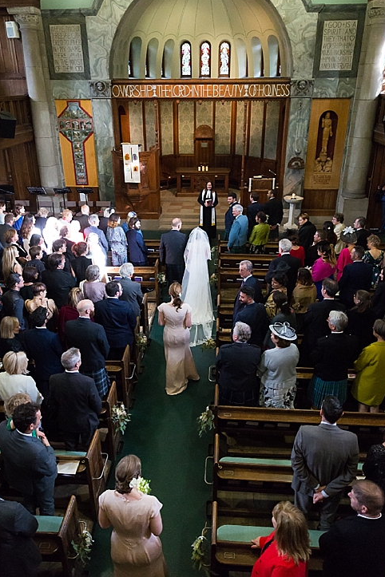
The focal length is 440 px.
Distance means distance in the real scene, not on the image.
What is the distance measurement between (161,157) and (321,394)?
13483mm

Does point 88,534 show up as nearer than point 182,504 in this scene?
Yes

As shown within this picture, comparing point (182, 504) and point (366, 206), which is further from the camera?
point (366, 206)

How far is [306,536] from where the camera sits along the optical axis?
2397 mm

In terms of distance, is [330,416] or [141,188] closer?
[330,416]

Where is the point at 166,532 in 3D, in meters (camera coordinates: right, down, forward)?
(-0.25, 2.36, 4.33)

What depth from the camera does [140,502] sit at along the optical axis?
2.84 metres

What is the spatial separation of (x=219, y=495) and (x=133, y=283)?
2.85m

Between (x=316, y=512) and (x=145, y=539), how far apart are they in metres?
1.83

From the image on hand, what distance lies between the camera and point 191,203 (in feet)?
49.0

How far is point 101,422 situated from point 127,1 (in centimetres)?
1084

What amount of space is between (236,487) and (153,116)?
1463 cm

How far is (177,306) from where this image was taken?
5.51 meters

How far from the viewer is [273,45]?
1360cm

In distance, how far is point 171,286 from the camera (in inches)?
216

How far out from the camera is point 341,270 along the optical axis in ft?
23.4

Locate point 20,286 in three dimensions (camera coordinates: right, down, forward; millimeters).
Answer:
(-2147, -32, 5482)

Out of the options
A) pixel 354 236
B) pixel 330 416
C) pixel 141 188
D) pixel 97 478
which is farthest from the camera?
pixel 141 188

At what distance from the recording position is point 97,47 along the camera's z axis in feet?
37.5

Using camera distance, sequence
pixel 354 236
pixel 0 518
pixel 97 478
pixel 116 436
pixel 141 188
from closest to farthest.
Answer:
pixel 0 518 < pixel 97 478 < pixel 116 436 < pixel 354 236 < pixel 141 188

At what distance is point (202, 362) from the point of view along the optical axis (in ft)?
22.4

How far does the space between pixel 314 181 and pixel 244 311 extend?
8.81 m

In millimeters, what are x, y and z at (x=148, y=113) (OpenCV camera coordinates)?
(-1589, -6387, 15852)
